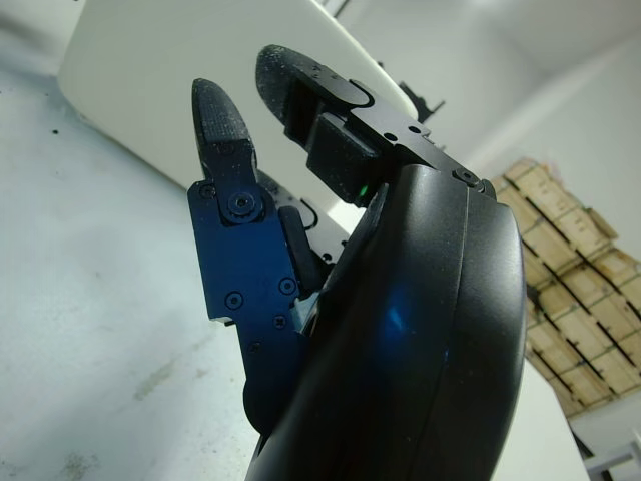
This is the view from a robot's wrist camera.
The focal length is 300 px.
Distance of the spot at pixel x=171, y=217 from the lens?
Answer: 22 centimetres, roughly.
Tell me the distance from the camera to the spot at pixel x=120, y=409.
Answer: It's about 13 centimetres away.
how far away is the spot at pixel x=514, y=79 from the camera in this shot
Answer: 218 centimetres or so.
Work out how far the spot at pixel x=351, y=387 is from the camera's viewpoint.
Answer: Estimated at 5 centimetres.
